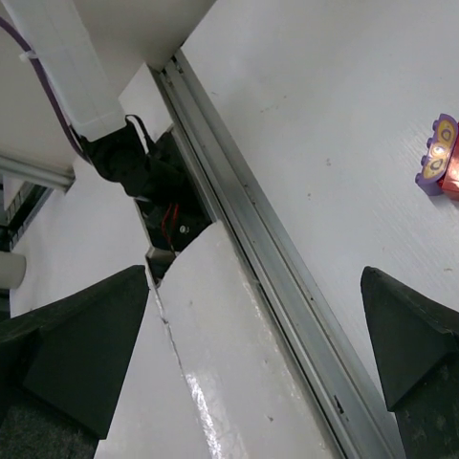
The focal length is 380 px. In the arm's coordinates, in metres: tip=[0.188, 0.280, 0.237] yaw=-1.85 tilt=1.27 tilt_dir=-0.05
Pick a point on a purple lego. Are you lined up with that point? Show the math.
Purple lego: at (441, 145)
Where the gripper would land, going straight down: (418, 315)
Offset right in the image ≈ 0.044 m
Offset up in the image ≈ 0.129 m
Image right, in the arm's axes = (cos(yaw), sin(yaw)) = (cos(-1.85), sin(-1.85)) = (-0.276, -0.961)
Image up, in the arm's axes = (-sin(yaw), cos(yaw)) = (0.961, -0.276)
Move = offset right × image right + offset up × image up = 0.044 × (-0.276, -0.961) + 0.129 × (0.961, -0.276) = (0.112, -0.078) m
New position = tip + move = (0.188, 0.280) + (0.112, -0.078) = (0.300, 0.202) m
Distance to move = √(0.112² + (-0.078)²) = 0.136 m
Lined up (within 0.02 m)? 0.136 ≥ 0.02, so no
